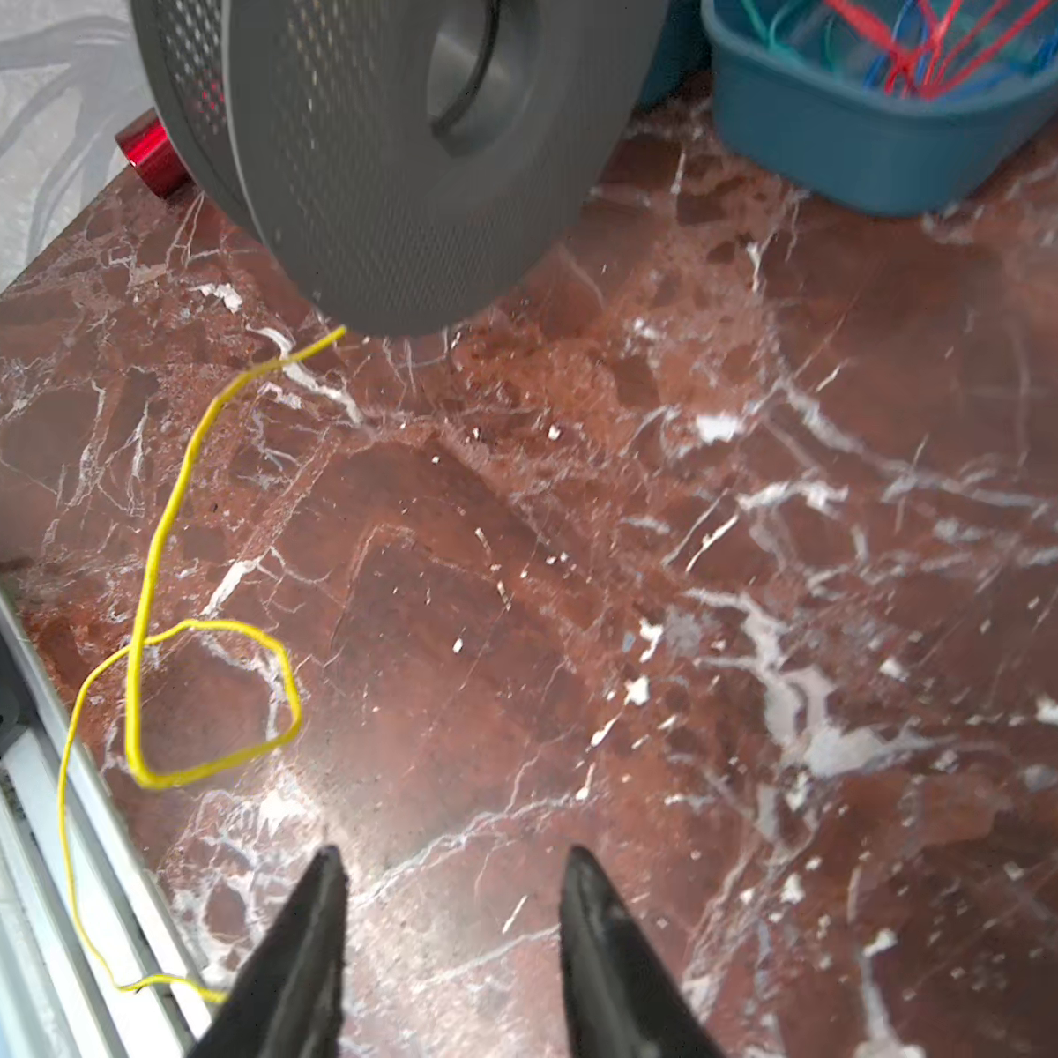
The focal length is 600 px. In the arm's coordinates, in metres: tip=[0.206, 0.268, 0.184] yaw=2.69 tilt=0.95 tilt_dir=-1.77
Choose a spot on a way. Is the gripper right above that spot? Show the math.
Way: pixel (160, 549)
Going straight down, the gripper lands at: (576, 845)
Error right in the picture: about -0.233 m
Error up in the picture: about 0.153 m
Picture right, in the arm's axes = (cos(yaw), sin(yaw)) = (cos(2.69), sin(2.69)) = (-0.900, 0.436)
Picture up, in the arm's axes = (-sin(yaw), cos(yaw)) = (-0.436, -0.900)
Move = error right * picture right + error up * picture up = -0.233 * (-0.900, 0.436) + 0.153 * (-0.436, -0.900) = (0.143, -0.239) m
Target = tip + move = (0.206, 0.268) + (0.143, -0.239) = (0.349, 0.029) m
Length of the move = sqrt(0.143^2 + (-0.239)^2) = 0.279 m
Lined up (within 0.02 m)? 0.279 >= 0.02, so no
